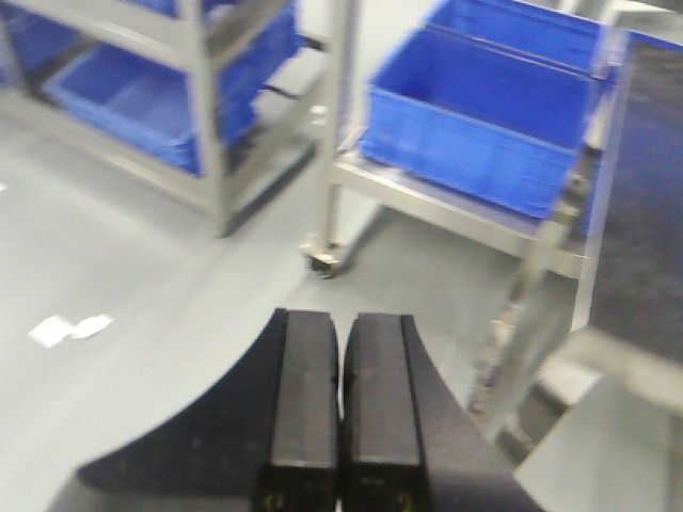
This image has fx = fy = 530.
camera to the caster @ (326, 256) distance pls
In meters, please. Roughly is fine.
The depth is 1.26 m.

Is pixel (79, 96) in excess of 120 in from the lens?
No

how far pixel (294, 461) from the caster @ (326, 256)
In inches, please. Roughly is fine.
Just about 47 in.

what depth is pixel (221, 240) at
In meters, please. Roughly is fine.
Around 1.35 m.

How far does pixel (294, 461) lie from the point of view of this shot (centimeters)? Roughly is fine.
Roughly 7 cm.

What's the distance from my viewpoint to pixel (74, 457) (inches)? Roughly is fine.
Pixel (74, 457) sits about 41 in away.

